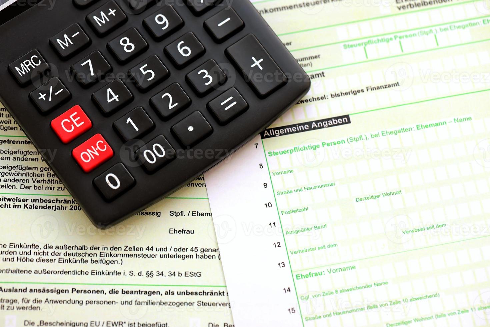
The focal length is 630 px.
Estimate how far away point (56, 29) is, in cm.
26.6
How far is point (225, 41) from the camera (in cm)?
26.6
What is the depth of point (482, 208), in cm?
26.9
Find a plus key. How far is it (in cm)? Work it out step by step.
Location: (257, 65)
Endpoints: (237, 41), (276, 89)
Span in pixels = sqrt((276 - 237)**2 + (89 - 41)**2) = 62 px
Real span ~ 2.6 cm
Depth = focal length * real span / span in pixels = 630 * 2.6 / 62 = 26.4 cm
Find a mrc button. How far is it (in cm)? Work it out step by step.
Location: (28, 67)
Endpoints: (13, 75), (43, 59)
Span in pixels = sqrt((43 - 13)**2 + (75 - 59)**2) = 34 px
Real span ~ 1.4 cm
Depth = focal length * real span / span in pixels = 630 * 1.4 / 34 = 25.9 cm
